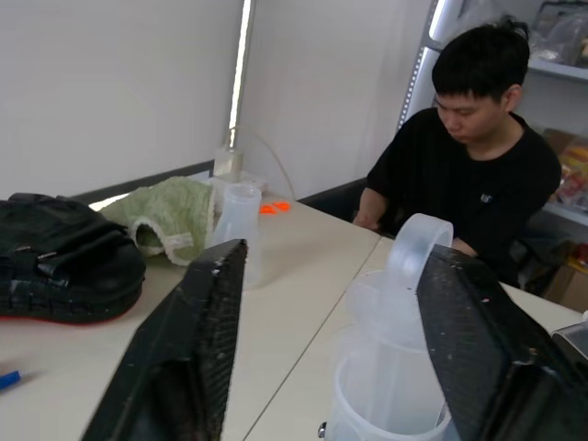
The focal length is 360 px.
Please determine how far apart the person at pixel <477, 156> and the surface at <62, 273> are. 91.5 cm.
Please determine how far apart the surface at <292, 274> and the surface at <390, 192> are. 64.3 cm.
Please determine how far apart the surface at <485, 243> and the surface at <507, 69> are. 41.7 cm.
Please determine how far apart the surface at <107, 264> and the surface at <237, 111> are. 79.8 cm.
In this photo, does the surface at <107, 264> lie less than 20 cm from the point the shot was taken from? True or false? False.
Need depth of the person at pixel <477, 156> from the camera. 91.1 cm.
